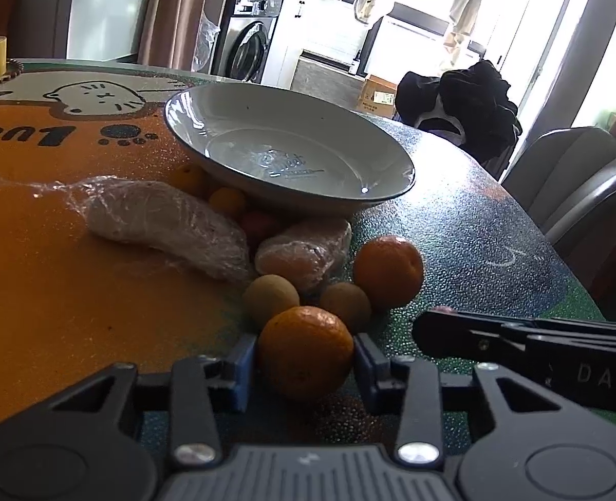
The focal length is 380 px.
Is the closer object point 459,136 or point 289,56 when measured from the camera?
point 459,136

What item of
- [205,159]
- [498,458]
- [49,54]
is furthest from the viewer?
[49,54]

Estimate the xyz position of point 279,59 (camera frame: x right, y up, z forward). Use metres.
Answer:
(-0.183, 1.219, 2.230)

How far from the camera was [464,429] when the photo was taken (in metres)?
0.162

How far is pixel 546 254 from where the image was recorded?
35.2 centimetres

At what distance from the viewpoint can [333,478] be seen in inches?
2.11

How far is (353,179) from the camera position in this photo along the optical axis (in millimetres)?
321

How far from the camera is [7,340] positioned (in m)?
0.127

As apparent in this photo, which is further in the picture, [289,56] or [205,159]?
[289,56]

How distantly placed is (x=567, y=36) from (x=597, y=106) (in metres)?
0.303

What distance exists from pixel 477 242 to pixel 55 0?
1.050 meters

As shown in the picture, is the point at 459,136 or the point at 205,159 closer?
the point at 205,159

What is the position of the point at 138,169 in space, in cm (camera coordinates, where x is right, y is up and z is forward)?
(-12.4, 5.9, 25.6)

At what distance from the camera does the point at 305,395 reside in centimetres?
13.3

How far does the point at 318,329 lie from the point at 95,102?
1.144 ft

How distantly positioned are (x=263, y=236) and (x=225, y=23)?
1579mm

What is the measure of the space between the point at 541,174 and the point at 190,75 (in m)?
0.993

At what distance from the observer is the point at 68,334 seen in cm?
14.3

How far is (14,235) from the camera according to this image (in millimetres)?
172

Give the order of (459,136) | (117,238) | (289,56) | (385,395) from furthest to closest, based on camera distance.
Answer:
1. (289,56)
2. (459,136)
3. (117,238)
4. (385,395)

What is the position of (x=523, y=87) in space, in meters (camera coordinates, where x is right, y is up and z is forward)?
(0.924, 0.695, 1.336)

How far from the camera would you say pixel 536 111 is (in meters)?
1.125

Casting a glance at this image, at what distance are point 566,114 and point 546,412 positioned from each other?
1363 mm
